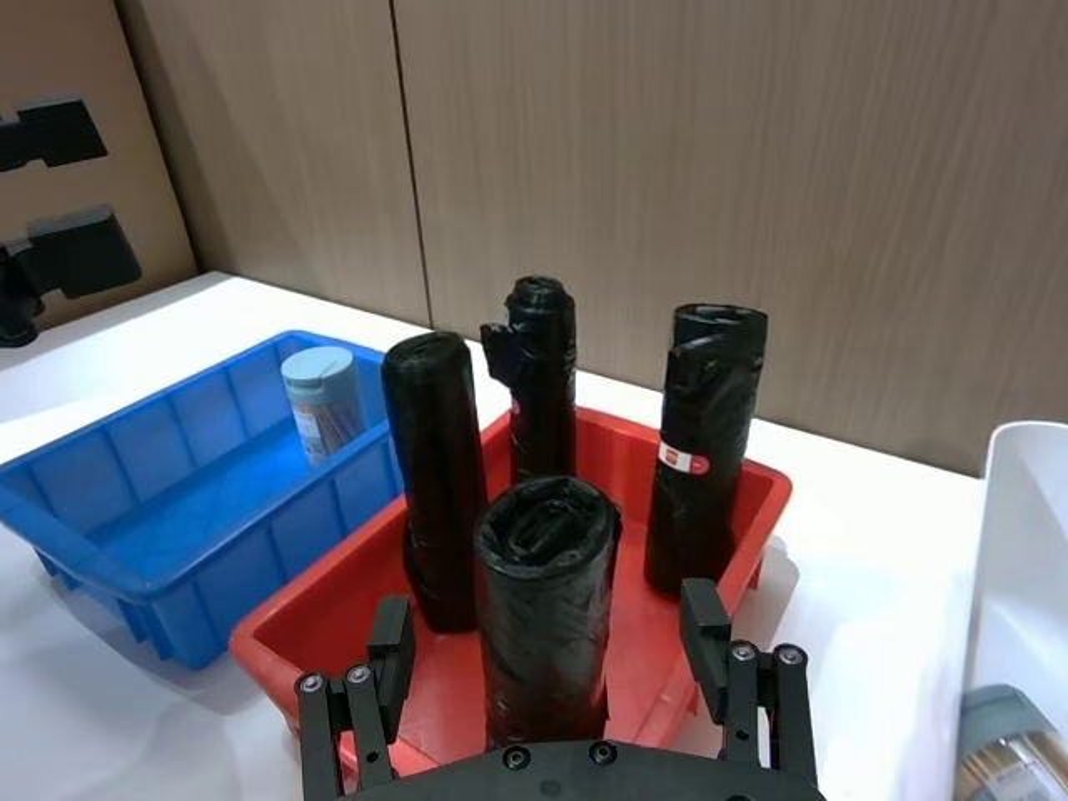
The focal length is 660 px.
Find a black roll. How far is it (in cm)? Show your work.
Pixel: (546, 538)
Endpoints: (479, 613), (608, 613)
Size in pixels = 608 - 479 = 129 px
Actual size ≈ 4.0 cm
Depth = focal length * actual size / size in pixels = 660 * 4.0 / 129 = 20.5 cm
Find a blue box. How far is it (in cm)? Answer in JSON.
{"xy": [184, 504], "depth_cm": 46.2}
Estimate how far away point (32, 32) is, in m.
0.657
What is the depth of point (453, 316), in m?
0.681
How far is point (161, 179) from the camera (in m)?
0.804
